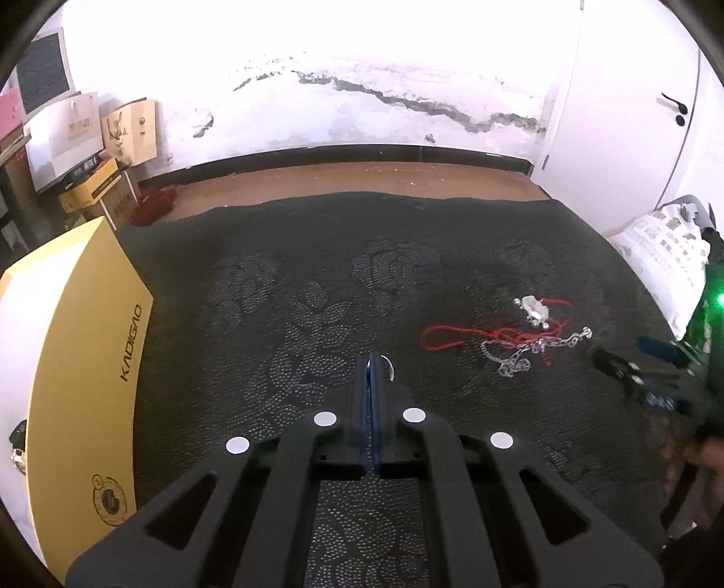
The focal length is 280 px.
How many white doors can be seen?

One white door

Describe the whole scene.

A gripper reaches over a dark surface with an embossed flower pattern, where a red cord and silver-coloured chains lie to the right. A yellow box with a white interior stands on the left, and another handheld device is partly visible on the right. Behind are a cracked, peeling white wall, a pile of boxes and a white door.

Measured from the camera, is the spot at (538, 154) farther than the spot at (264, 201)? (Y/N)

Y

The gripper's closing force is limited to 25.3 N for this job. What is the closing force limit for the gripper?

25.3 N

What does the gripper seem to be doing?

It seems to be picking up or moving thin, jewelry-like items, with a small shiny curved piece at its fingertips.

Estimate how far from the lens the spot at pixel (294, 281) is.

253 millimetres

